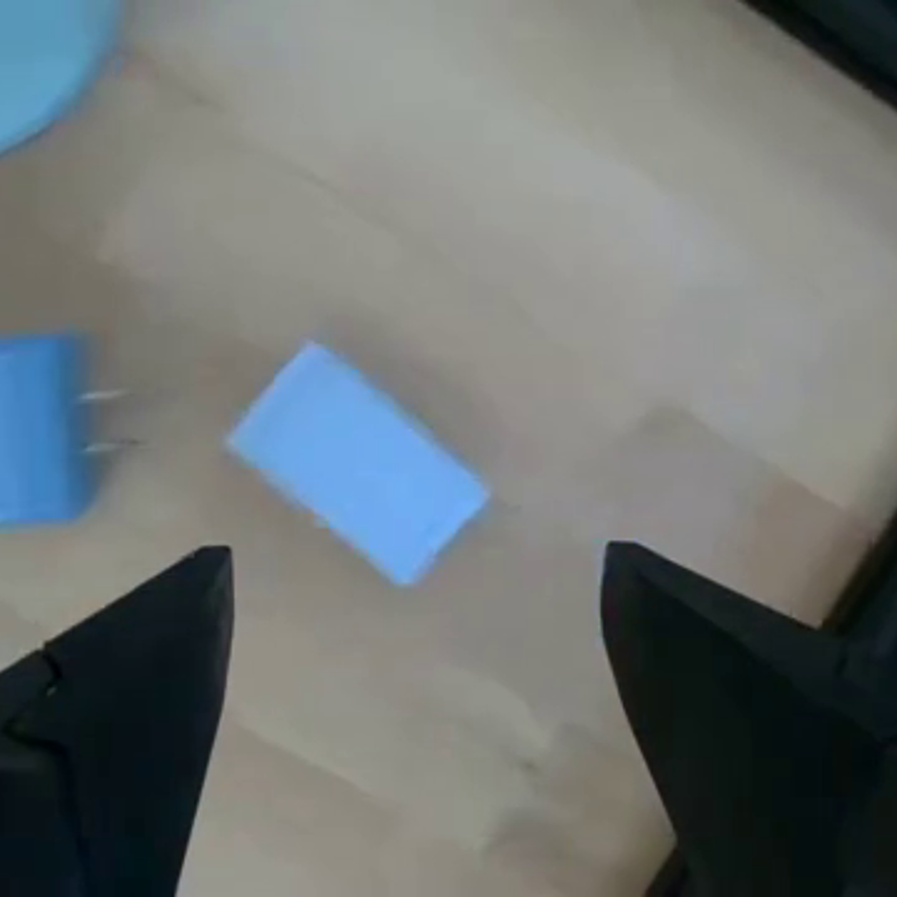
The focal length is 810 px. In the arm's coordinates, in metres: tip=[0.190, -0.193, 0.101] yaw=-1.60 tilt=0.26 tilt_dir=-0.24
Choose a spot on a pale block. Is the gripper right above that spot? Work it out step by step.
Pale block: pixel (360, 494)
Going straight down, the gripper lands at: (369, 474)
Offset right in the picture ≈ -0.002 m
Offset up in the picture ≈ -0.005 m
Picture right, in the arm's axes = (cos(yaw), sin(yaw)) = (cos(-1.60), sin(-1.60)) = (-0.029, -1.000)
Picture up, in the arm's axes = (-sin(yaw), cos(yaw)) = (1.000, -0.029)
Move = offset right × picture right + offset up × picture up = -0.002 × (-0.029, -1.000) + (-0.005) × (1.000, -0.029) = (-0.005, 0.002) m
Target = tip + move = (0.190, -0.193) + (-0.005, 0.002) = (0.185, -0.191) m
Distance to move = √((-0.005)² + 0.002²) = 0.005 m
Lined up (within 0.02 m)? 0.005 < 0.02, so yes
